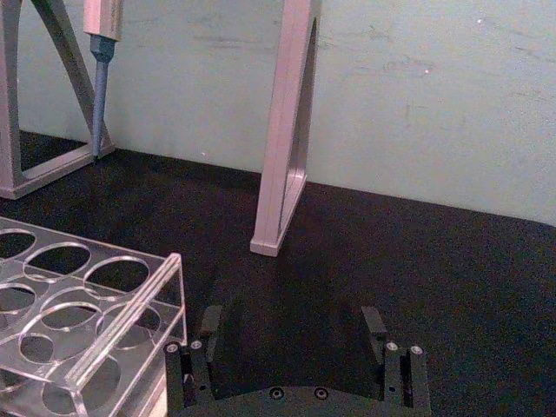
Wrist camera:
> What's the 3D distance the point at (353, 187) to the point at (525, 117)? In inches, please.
8.1 in.
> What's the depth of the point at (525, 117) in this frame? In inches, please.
14.8 in.
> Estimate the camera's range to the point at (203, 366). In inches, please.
5.0 in.
